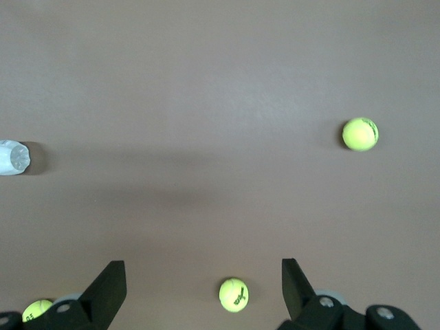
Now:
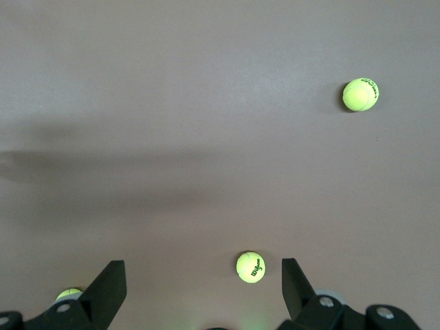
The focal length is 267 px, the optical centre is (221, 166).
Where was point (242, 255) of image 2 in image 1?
[226, 281]
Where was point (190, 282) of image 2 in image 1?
[169, 304]
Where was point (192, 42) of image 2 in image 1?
[200, 63]
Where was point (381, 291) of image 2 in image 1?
out of view
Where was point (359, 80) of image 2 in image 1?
[360, 119]
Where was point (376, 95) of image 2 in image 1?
[375, 137]
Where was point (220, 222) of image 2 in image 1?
[207, 245]
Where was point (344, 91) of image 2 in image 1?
[344, 128]
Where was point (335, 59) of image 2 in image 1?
[338, 96]
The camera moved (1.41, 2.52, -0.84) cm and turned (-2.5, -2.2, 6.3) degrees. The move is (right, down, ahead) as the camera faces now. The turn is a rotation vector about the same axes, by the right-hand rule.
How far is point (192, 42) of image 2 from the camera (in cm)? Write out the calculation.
Same point in image 1: (200, 63)
Lens distortion: small
With the camera's turn undone = (200, 63) rotated by (2.5, 2.2, -6.3) degrees = (198, 52)
Disparity in y = 52 - 42 = 10 px
Pixels from centre = 52 - 166 = -114 px
Depth = (focal length * move down - pixels from centre * move ahead) / disparity = (267 * 2.52 - (-114) * (-0.84)) / 10 = (672.84 - 95.76) / 10 = 577.08 / 10 = 57.7 cm
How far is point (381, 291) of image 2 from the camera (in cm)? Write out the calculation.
Same point in image 1: out of view, so can't triangulate
Estimated depth ~ 68.0 cm
